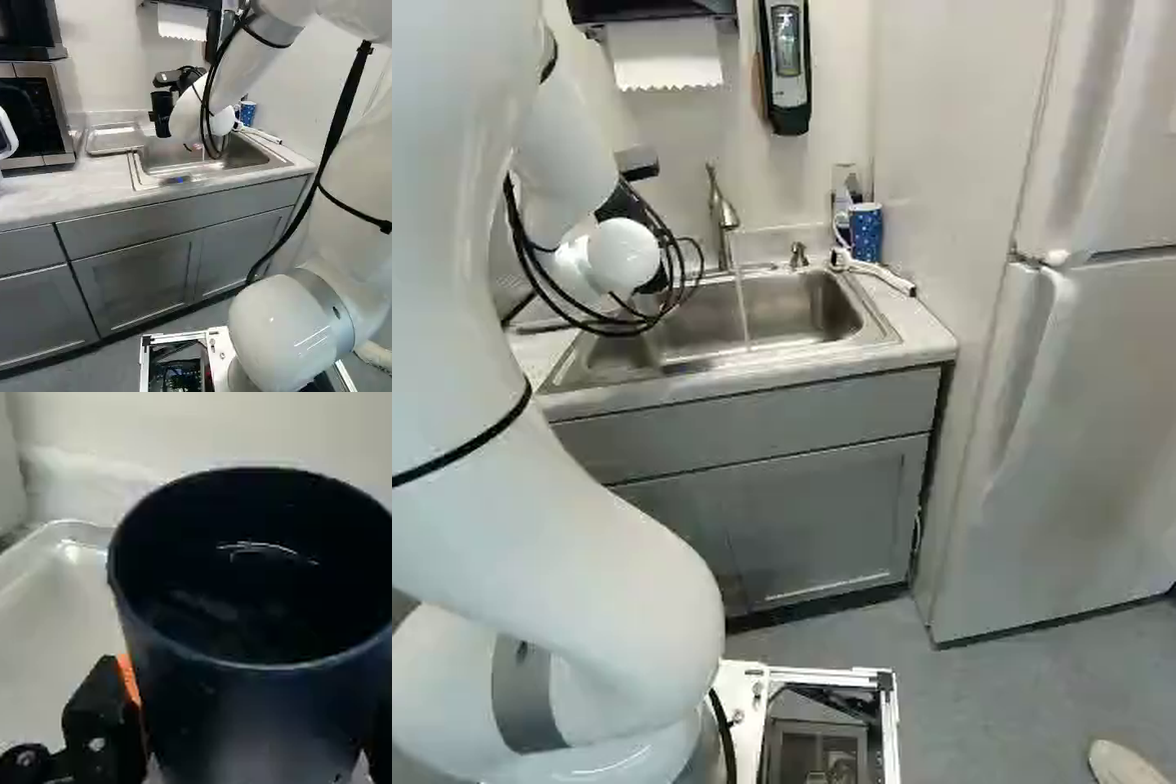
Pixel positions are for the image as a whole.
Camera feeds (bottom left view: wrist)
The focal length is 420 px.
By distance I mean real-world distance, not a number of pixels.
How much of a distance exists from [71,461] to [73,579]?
0.136 metres

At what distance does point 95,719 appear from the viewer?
0.128 meters

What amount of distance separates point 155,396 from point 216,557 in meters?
0.367

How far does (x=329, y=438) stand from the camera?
400mm

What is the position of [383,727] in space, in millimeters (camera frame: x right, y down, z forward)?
(57, 42, 124)

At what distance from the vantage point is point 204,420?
0.436m

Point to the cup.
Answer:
(262, 781)

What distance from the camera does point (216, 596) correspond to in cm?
13.7

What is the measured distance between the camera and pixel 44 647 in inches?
16.34

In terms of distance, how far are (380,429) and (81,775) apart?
15.24 inches

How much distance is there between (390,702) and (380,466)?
0.343 m

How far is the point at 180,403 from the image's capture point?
434 millimetres

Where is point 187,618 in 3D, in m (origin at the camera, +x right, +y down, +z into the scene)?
(-0.002, 0.009, 0.133)

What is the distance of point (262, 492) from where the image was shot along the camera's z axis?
12.3 centimetres

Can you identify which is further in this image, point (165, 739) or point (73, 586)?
point (73, 586)

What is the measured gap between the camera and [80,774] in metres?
0.123
